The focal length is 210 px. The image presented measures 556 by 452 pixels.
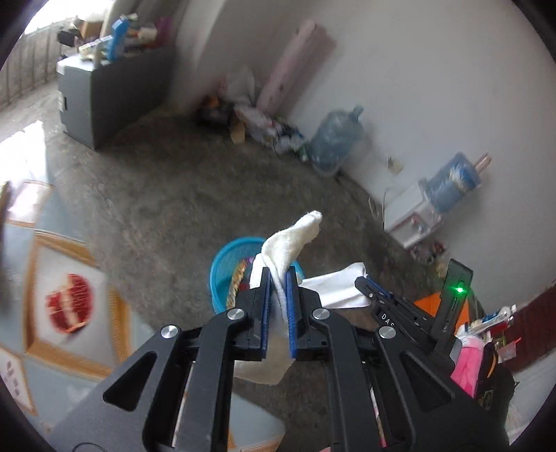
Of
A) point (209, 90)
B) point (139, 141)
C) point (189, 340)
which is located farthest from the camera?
point (209, 90)

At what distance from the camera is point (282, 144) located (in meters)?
1.170

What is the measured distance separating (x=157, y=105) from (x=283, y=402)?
60.05 inches

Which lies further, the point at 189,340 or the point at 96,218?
the point at 96,218

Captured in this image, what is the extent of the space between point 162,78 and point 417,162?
65.78 inches

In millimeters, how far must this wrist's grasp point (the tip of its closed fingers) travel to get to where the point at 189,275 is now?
598

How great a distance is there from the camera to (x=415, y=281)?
3.949 feet

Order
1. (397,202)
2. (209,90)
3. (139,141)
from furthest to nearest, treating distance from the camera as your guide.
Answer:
(397,202) > (209,90) > (139,141)

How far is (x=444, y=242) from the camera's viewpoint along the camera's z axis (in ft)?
4.510

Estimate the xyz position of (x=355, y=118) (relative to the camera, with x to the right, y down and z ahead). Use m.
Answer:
(0.447, -0.598, 1.091)

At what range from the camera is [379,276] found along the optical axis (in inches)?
41.15

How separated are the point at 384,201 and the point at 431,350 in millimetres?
1535

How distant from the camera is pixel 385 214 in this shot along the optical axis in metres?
1.406

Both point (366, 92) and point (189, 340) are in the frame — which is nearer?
point (189, 340)

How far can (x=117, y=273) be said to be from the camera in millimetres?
517

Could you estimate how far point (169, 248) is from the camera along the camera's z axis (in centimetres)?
64.8

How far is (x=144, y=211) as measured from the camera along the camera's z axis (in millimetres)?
669

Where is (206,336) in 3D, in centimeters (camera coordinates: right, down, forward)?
(-2.5, 4.0, 6.3)

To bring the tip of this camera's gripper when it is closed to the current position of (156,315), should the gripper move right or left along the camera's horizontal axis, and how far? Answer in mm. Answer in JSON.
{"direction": "left", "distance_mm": 365}

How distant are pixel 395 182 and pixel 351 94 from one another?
0.688 metres

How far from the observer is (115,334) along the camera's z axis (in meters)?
0.129

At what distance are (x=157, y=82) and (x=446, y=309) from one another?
133.3cm

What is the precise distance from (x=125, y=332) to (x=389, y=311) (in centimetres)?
29.3

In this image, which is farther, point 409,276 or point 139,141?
point 409,276

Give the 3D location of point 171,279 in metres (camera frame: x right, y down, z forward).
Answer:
(-0.342, 0.184, 0.598)

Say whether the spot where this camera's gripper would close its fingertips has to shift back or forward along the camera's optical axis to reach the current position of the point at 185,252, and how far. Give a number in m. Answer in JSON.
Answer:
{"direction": "forward", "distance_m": 0.539}

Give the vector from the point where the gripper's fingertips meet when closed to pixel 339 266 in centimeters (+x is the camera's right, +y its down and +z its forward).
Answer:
(28.0, 17.6, 82.1)
